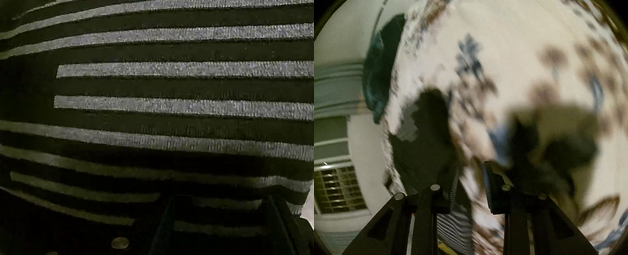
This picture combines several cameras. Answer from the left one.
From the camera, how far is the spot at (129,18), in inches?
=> 4.5 inches
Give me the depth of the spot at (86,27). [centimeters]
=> 12.4 centimeters
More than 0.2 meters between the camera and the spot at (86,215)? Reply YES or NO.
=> NO
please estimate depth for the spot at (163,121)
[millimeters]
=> 104 millimeters
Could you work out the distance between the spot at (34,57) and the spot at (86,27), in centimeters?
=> 4.1 centimeters
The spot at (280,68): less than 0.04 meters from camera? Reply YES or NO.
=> NO
